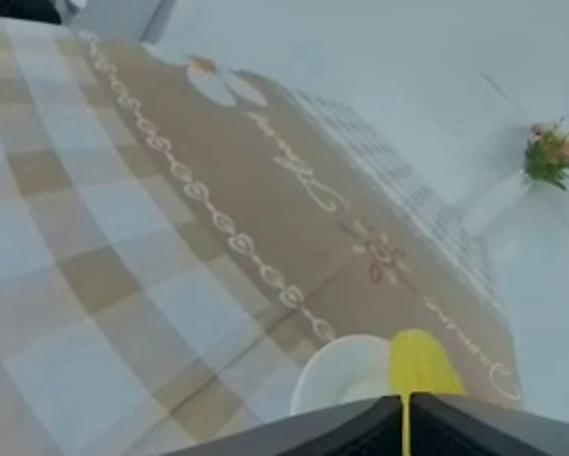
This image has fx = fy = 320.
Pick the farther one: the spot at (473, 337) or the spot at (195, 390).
Probably the spot at (473, 337).
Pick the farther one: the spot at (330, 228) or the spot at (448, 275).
Probably the spot at (448, 275).
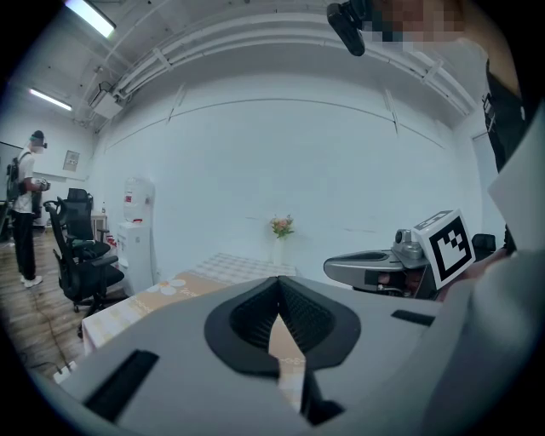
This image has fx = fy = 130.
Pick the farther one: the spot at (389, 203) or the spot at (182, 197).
Probably the spot at (182, 197).
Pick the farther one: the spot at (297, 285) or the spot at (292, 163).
Probably the spot at (292, 163).
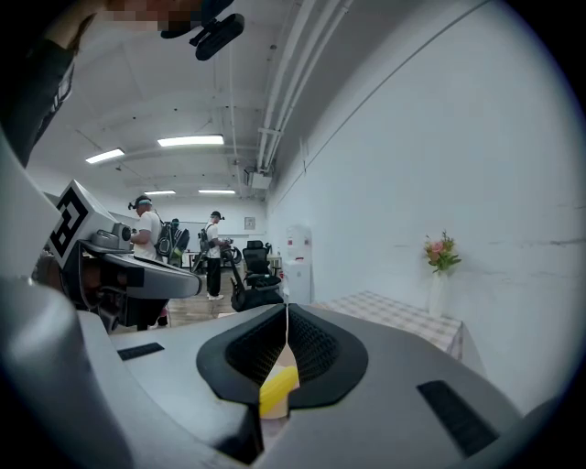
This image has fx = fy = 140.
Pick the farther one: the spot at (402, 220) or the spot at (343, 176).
Probably the spot at (343, 176).
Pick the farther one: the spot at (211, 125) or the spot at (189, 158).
Probably the spot at (189, 158).
